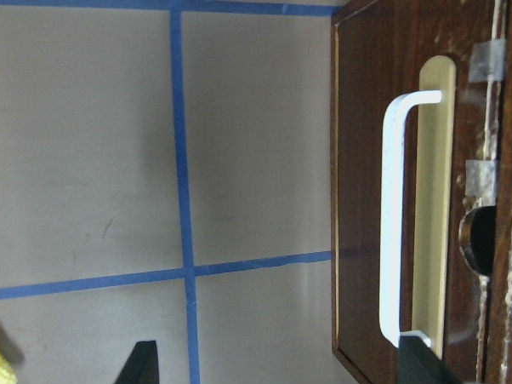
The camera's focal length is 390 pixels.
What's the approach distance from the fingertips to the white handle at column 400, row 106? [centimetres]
~8.5 centimeters
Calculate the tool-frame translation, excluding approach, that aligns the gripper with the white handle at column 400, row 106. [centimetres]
right by 7.8 centimeters, then up by 10.7 centimeters
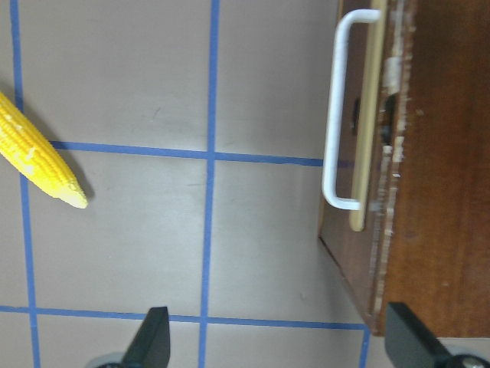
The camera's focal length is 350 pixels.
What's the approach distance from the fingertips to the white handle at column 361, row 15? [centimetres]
~14.5 centimeters
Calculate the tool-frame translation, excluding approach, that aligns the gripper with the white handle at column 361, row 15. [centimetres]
right by 7.8 centimeters, then up by 17.8 centimeters
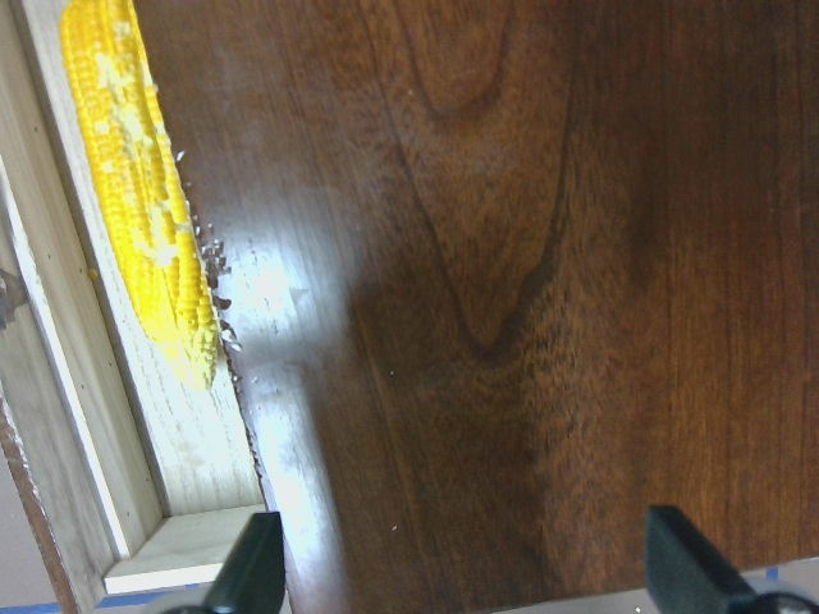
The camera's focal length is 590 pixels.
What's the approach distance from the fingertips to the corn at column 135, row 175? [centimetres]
~10.0 centimeters
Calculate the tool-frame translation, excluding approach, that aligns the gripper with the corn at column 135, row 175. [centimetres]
left by 13.0 centimeters, then up by 10.3 centimeters
